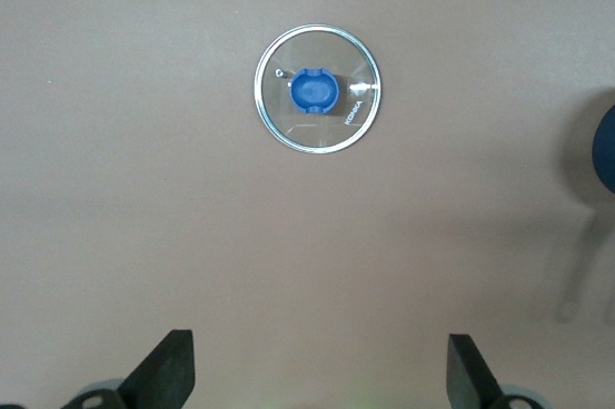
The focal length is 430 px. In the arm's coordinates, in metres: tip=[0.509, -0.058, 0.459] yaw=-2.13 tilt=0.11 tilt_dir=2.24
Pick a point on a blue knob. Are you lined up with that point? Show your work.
Blue knob: at (314, 86)
Going straight down, the gripper lands at: (353, 176)
Error right in the picture ≈ -0.045 m
Error up in the picture ≈ 0.124 m
Picture right, in the arm's axes = (cos(yaw), sin(yaw)) = (cos(-2.13), sin(-2.13)) = (-0.531, -0.848)
Picture up, in the arm's axes = (-sin(yaw), cos(yaw)) = (0.848, -0.531)
Move = error right · picture right + error up · picture up = -0.045 · (-0.531, -0.848) + 0.124 · (0.848, -0.531) = (0.129, -0.028) m
New position = tip + move = (0.509, -0.058) + (0.129, -0.028) = (0.638, -0.086) m
Length of the move = √(0.129² + (-0.028)²) = 0.132 m
Lined up (within 0.02 m)? 0.132 ≥ 0.02, so no
